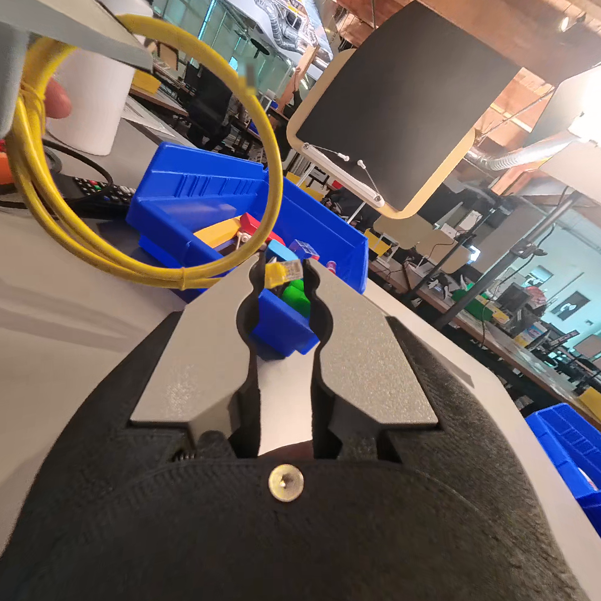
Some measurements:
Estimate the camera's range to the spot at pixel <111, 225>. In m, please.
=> The spot at pixel <111, 225> sits about 0.276 metres away.
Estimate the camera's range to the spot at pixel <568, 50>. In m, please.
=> The spot at pixel <568, 50> sits about 3.141 metres away.
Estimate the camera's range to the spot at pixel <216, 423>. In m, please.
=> The spot at pixel <216, 423> sits about 0.068 metres away.
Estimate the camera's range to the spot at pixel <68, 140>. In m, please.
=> The spot at pixel <68, 140> sits about 0.338 metres away.
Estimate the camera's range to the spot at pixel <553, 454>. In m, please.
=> The spot at pixel <553, 454> sits about 0.509 metres away.
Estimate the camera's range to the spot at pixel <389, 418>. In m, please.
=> The spot at pixel <389, 418> sits about 0.068 metres away.
